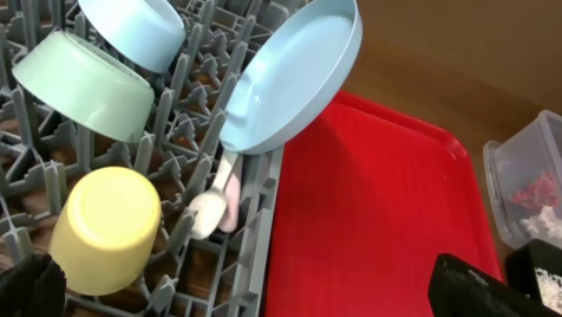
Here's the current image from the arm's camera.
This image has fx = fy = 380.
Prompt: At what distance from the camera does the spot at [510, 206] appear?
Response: 566 mm.

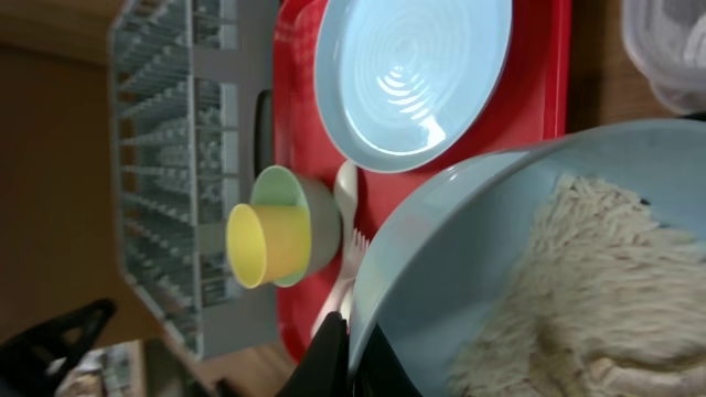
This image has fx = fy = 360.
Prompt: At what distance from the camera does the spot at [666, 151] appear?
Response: 81 mm.

